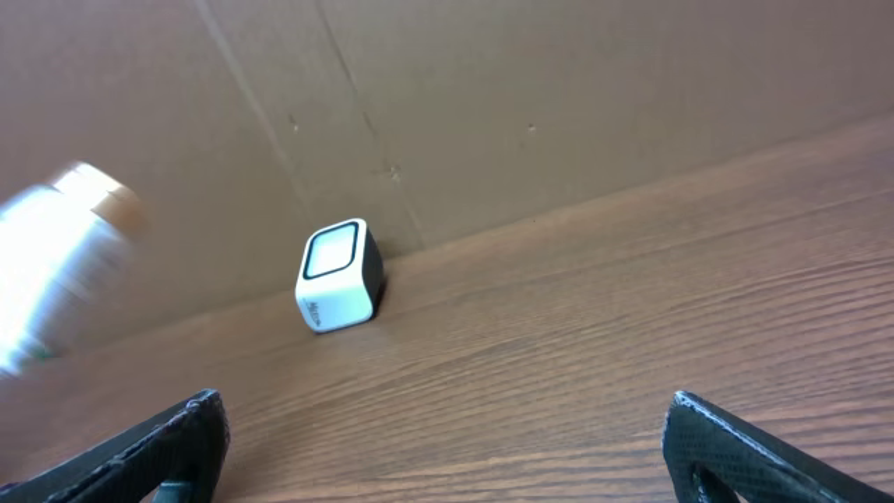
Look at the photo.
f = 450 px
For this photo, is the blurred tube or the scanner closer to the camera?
The blurred tube

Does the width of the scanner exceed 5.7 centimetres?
Yes

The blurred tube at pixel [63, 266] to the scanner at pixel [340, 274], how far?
About 28.1 centimetres

